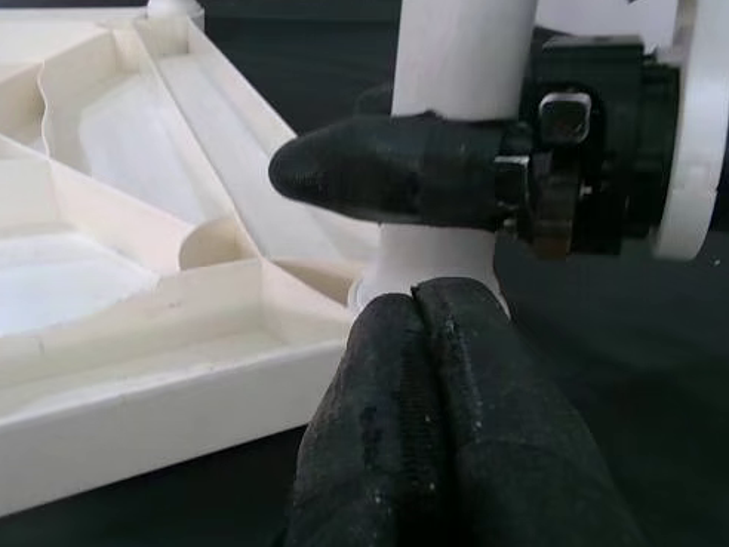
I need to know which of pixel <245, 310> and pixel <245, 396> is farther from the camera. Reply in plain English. Between pixel <245, 310> and pixel <245, 396>, the more distant from the lens is pixel <245, 310>.
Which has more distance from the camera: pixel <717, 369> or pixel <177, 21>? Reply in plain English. Of pixel <177, 21> and pixel <717, 369>, the one farther from the camera is pixel <177, 21>.
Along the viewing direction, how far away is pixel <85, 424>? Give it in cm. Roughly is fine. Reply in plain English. Pixel <85, 424> appears at a camera distance of 16 cm.
